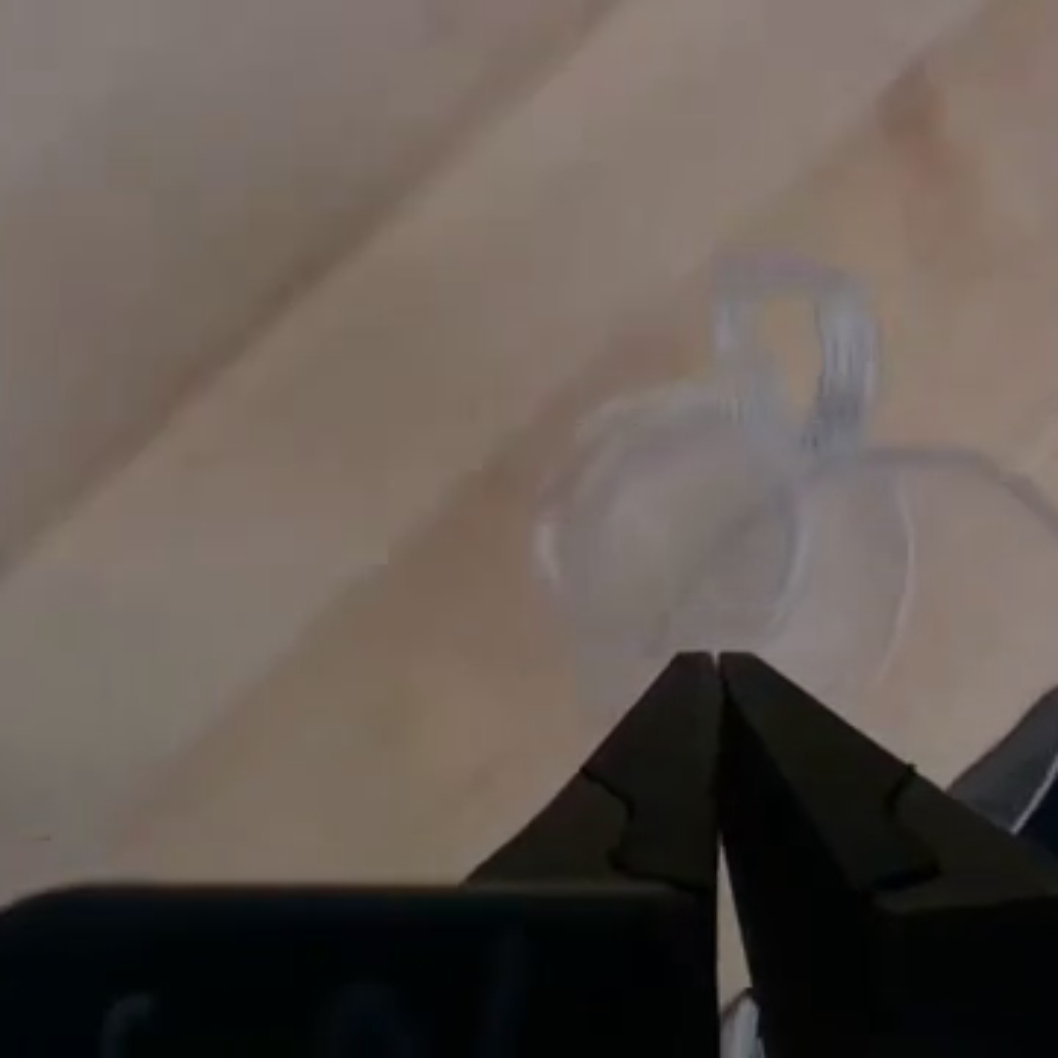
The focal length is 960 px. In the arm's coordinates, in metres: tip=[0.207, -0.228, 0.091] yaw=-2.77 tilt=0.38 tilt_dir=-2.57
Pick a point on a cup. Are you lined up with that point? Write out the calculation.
Cup: pixel (815, 545)
Going straight down, the gripper lands at: (499, 500)
Offset right in the image ≈ 0.079 m
Offset up in the image ≈ -0.018 m
Image right, in the arm's axes = (cos(yaw), sin(yaw)) = (cos(-2.77), sin(-2.77)) = (-0.932, -0.363)
Image up, in the arm's axes = (-sin(yaw), cos(yaw)) = (0.363, -0.932)
Move = offset right * image right + offset up * image up = 0.079 * (-0.932, -0.363) + (-0.018) * (0.363, -0.932) = (-0.080, -0.012) m
Target = tip + move = (0.207, -0.228) + (-0.080, -0.012) = (0.127, -0.240) m
Length of the move = sqrt((-0.080)^2 + (-0.012)^2) = 0.081 m
Lined up (within 0.02 m)? 0.081 >= 0.02, so no
